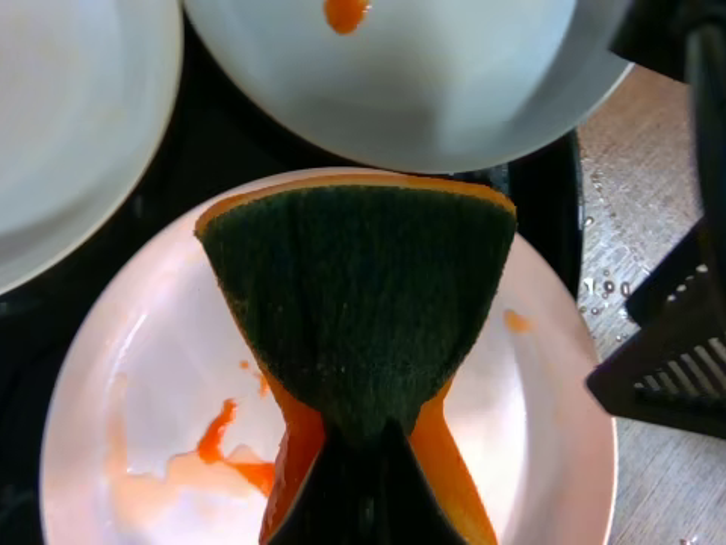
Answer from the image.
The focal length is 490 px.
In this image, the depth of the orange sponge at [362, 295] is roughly 0.088 m.
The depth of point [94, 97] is 0.171 m.
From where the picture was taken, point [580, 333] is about 0.183 m away.
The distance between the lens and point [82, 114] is 0.170 m.
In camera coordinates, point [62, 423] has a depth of 0.147 m.
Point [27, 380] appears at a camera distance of 0.165 m.
